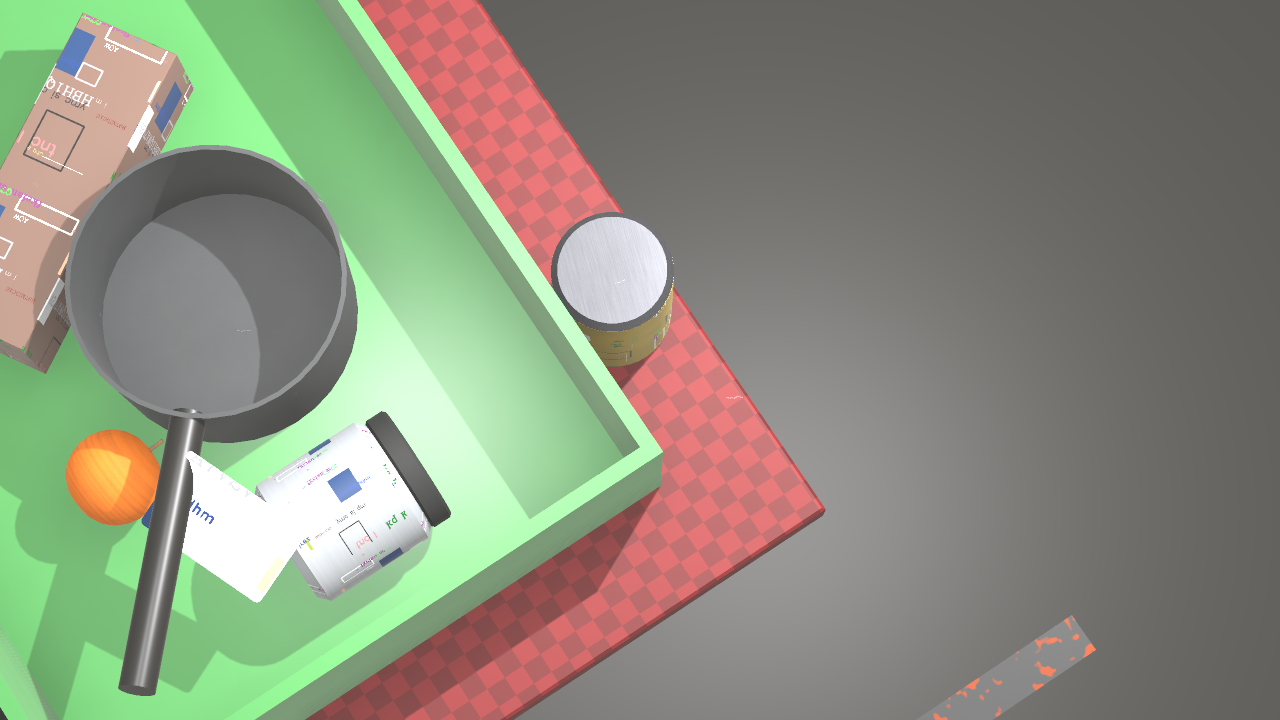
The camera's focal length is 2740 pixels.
**Quick check: how far is the pot at [206, 327] from the can at [616, 285]? No need to be exact.**
0.3 metres

**Estimate the distance between the camera and the pot at [206, 327]. No need to be exact.**
1.7 metres

**Checking: how far is the point at [91, 73] from the jar at [355, 504]? No need to be exact.**
0.3 metres

**What's the distance between the box at [70, 164] and the point at [784, 669]? No need to be exact.**
0.9 metres

**How far is the box at [70, 164] from me, looking through this camera? No need to be exact.**
1.7 metres

**Does the point at [1110, 70] lie farther from the camera than the point at [174, 705]? Reply YES or NO.**
YES

**From the camera, how far is the jar at [355, 504]? No need to be exact.**
1.6 metres

